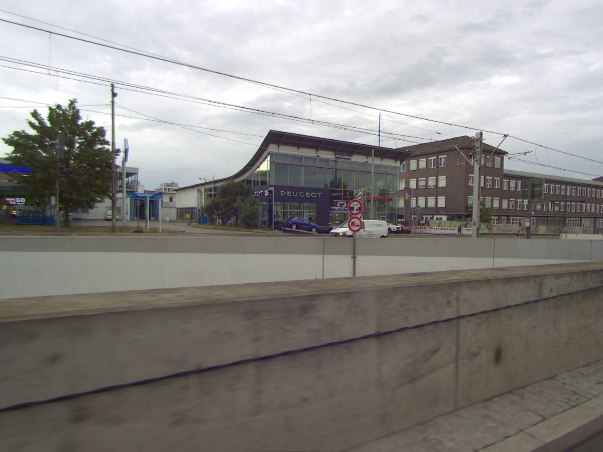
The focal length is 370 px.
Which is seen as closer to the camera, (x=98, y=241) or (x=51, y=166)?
(x=98, y=241)

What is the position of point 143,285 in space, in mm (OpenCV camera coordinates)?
(-4435, 1604, 10392)

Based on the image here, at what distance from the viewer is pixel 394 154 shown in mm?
58079

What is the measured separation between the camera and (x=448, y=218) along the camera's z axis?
2454 inches

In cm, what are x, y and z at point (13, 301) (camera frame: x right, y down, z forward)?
(-695, 175, 887)

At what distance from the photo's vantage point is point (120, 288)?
10.1 meters

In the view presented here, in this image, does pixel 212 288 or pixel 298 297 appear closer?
pixel 212 288

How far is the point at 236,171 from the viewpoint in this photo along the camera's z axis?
54.5m

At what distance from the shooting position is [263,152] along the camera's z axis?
1873 inches

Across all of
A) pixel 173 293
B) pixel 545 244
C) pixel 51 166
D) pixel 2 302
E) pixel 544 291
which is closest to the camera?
pixel 544 291

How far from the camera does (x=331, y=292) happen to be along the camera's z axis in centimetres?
1371

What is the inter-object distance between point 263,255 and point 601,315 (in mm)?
9368

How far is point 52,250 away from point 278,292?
6.61 metres

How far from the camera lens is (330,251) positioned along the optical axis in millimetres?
13655

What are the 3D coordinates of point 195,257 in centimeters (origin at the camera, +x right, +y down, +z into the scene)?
(-319, 91, 1110)

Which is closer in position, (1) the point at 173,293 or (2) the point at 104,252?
(2) the point at 104,252

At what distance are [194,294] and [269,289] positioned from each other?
2.48 meters

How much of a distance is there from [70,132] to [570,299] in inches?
1502

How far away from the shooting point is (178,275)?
10.9 m

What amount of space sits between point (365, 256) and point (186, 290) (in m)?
6.87

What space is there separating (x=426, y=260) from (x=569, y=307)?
1294cm

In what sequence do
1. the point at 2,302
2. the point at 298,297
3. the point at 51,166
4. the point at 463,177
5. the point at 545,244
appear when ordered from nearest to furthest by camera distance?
the point at 2,302 < the point at 298,297 < the point at 545,244 < the point at 51,166 < the point at 463,177

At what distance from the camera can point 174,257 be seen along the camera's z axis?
1080cm
